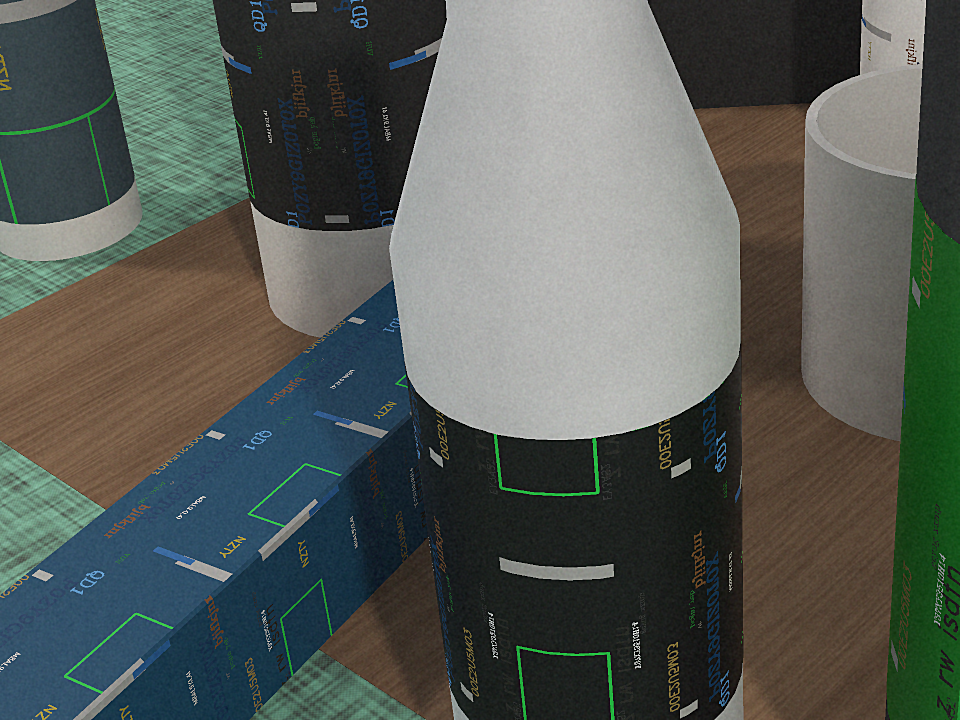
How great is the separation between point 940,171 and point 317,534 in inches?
7.67

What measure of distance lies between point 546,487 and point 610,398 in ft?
0.067

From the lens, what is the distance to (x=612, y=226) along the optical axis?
0.824ft

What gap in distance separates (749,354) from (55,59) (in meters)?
0.256

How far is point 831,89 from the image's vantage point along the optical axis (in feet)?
1.500

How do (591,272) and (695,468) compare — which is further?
(695,468)

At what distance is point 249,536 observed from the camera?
37.4 cm

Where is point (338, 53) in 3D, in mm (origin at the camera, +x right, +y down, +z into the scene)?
(-41, -89, 469)

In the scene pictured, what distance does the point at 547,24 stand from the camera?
9.55 inches

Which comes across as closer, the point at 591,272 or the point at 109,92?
the point at 591,272

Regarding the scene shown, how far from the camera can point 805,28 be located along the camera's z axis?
2.059 feet

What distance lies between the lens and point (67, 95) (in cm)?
56.2

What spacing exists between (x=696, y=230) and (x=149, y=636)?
159 millimetres

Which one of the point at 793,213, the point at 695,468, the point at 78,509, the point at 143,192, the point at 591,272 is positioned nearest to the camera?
the point at 591,272

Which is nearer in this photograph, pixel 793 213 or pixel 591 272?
pixel 591 272

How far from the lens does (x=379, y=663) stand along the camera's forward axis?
1.290ft

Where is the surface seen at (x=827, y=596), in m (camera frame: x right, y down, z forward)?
(0.085, 0.058, 0.399)

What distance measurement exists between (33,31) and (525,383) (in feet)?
1.133

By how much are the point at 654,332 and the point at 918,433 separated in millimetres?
48

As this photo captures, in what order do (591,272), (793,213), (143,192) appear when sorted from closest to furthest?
(591,272)
(793,213)
(143,192)

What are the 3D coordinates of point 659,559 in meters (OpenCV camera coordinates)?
(0.031, 0.035, 0.282)

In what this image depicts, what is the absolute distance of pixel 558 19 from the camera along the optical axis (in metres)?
0.242

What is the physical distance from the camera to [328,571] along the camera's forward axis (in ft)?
1.293
